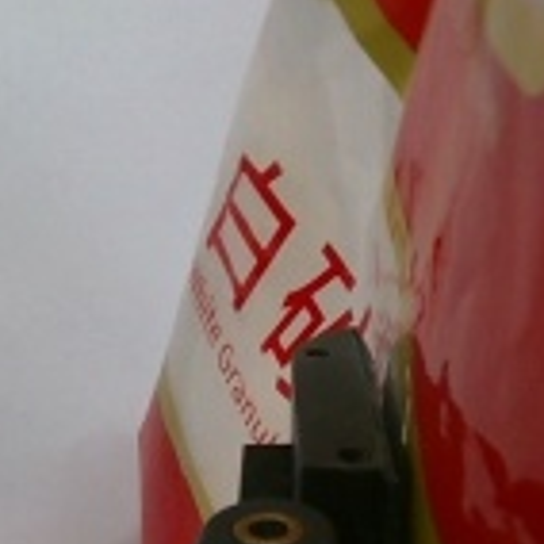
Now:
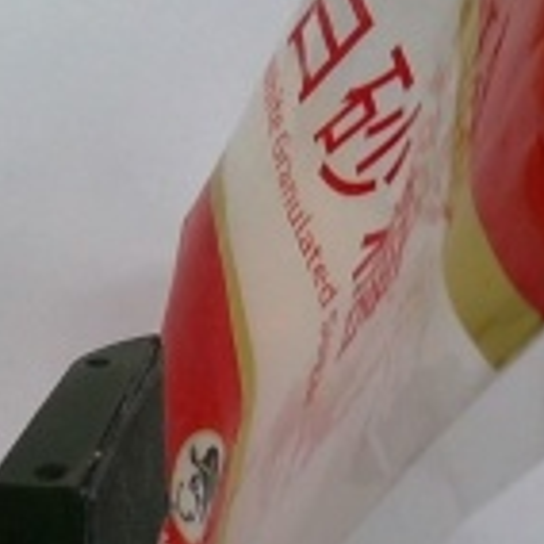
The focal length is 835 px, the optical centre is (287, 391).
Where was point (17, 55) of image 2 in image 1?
[2, 194]
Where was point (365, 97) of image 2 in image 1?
moved
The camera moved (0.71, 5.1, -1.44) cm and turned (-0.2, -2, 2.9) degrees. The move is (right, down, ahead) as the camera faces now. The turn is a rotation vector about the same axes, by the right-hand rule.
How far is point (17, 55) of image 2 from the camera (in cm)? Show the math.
Match in image 1: (2, 194)
Lens distortion: small
Without the rotation = (2, 194) rotated by (0.2, 2, -2.9) degrees = (24, 207)
Disparity in y = 207 − 55 = 152 px
Pixels from centre = 207 − 391 = -184 px
Depth = (focal length × move down − pixels from centre × move ahead) ÷ disparity = (835 × 5.1 − (-184) × (-1.44)) ÷ 152 = (4258.5 − 264.96) ÷ 152 = 3993.54 ÷ 152 = 26.3 cm
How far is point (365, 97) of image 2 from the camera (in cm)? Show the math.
Match in image 1: it moved, so can't triangulate
Estimated depth ≈ 12.7 cm
